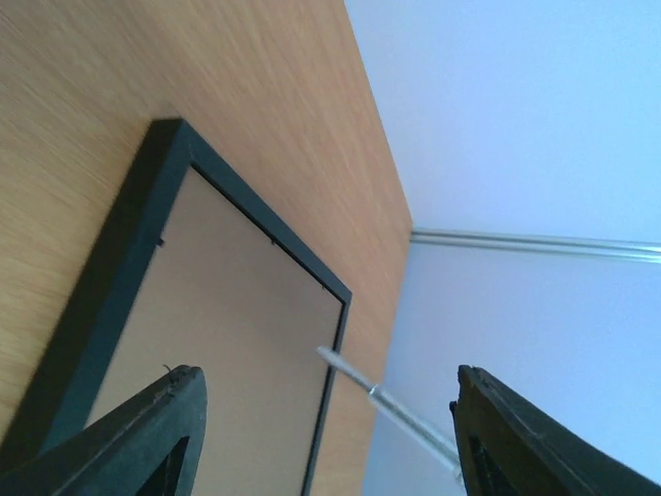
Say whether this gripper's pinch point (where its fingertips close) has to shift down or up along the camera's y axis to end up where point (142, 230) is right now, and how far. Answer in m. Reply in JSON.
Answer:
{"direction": "up", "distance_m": 0.041}

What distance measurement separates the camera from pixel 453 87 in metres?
0.569

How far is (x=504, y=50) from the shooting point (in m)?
0.496

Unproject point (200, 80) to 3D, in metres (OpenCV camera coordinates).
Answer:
(-0.088, -0.115, 0.280)

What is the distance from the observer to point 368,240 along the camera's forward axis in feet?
2.138

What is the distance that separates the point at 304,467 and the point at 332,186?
32.5 centimetres

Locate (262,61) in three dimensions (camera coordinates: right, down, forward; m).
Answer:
(-0.055, -0.158, 0.346)

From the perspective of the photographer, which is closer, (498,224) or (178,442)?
(178,442)

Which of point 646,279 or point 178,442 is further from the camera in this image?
point 646,279

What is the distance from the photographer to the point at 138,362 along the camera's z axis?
22.7 centimetres

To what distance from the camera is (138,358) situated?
0.745ft

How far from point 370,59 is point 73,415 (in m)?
0.538

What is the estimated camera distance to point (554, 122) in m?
0.575

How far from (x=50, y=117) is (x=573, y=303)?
2.912ft

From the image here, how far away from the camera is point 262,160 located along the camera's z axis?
1.174 feet

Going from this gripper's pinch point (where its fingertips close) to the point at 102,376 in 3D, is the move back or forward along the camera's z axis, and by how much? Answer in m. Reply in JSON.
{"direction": "forward", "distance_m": 0.104}

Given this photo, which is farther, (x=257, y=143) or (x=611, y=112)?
(x=611, y=112)

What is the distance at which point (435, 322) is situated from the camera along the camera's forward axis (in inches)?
34.15

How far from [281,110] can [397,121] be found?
13.07 inches

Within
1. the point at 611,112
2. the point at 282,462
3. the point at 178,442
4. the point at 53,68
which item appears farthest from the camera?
the point at 611,112

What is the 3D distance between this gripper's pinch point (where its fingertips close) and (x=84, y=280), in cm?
16.9

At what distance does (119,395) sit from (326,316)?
275mm

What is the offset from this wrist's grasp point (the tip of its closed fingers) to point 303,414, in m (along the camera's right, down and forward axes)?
(-0.026, 0.147, 0.334)

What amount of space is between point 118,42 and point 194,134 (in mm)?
61

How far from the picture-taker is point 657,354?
27.98 inches

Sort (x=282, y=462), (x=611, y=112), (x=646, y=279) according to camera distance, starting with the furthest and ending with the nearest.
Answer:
(x=646, y=279), (x=611, y=112), (x=282, y=462)

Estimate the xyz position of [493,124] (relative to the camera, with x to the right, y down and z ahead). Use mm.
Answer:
(252, -183, 611)
